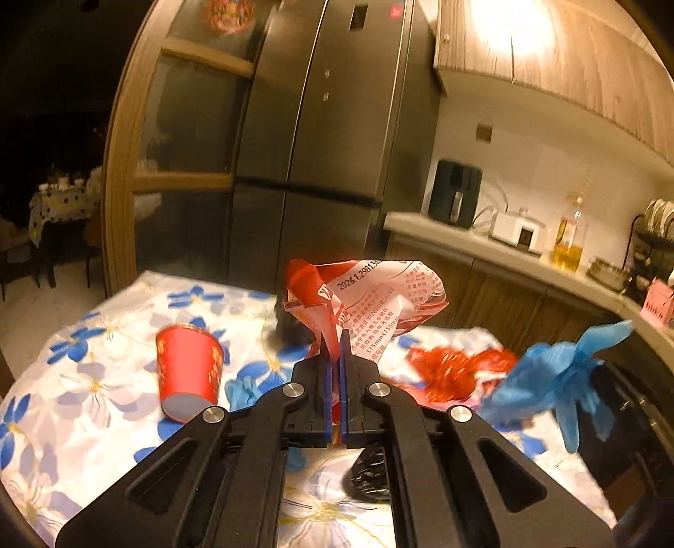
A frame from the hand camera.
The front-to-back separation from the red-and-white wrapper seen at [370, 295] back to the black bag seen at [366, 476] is 27 mm.
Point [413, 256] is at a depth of 881 mm.
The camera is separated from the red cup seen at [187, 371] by 187 mm.
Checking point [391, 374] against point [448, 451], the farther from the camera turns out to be point [391, 374].
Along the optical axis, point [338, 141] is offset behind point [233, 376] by 523 mm.
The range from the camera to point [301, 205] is 912 mm.
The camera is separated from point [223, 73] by 847 mm.
